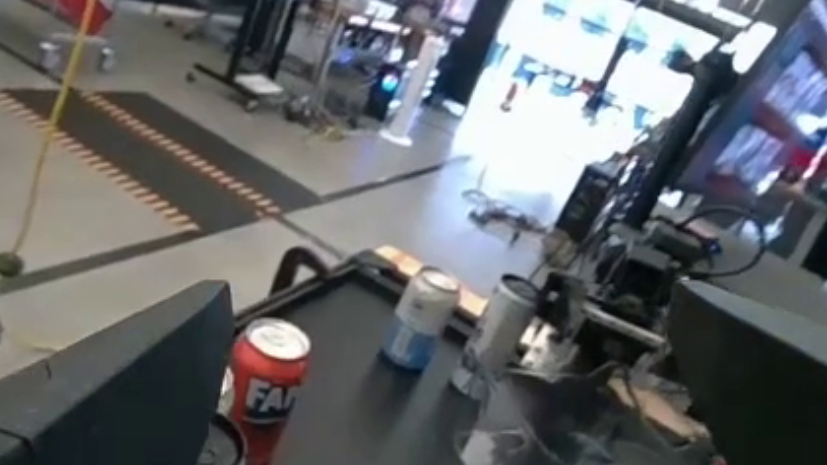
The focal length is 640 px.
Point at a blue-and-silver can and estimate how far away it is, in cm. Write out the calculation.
Position in the image: (430, 294)
Edge pixels: (398, 366), (443, 272)
Size in the image = √((443 - 398)² + (366 - 272)²) = 104 px
Actual size ≈ 13.2 cm
Depth = focal length × actual size / size in the image = 640 × 13.2 / 104 = 81.2 cm
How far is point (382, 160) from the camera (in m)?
4.525
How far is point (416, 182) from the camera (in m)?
4.373
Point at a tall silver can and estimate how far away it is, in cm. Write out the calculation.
Position in the image: (491, 347)
Edge pixels: (468, 395), (526, 281)
Size in the image = √((526 - 468)² + (395 - 281)²) = 128 px
Actual size ≈ 16.3 cm
Depth = focal length × actual size / size in the image = 640 × 16.3 / 128 = 81.5 cm
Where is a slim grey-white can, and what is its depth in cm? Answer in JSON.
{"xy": [221, 462], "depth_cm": 35.8}
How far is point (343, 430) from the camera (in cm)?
65.7
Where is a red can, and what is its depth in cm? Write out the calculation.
Position in the image: (272, 343)
Edge pixels: (271, 320), (271, 452)
Size in the image = 452 - 320 = 132 px
Actual size ≈ 11.7 cm
Depth = focal length × actual size / size in the image = 640 × 11.7 / 132 = 56.7 cm
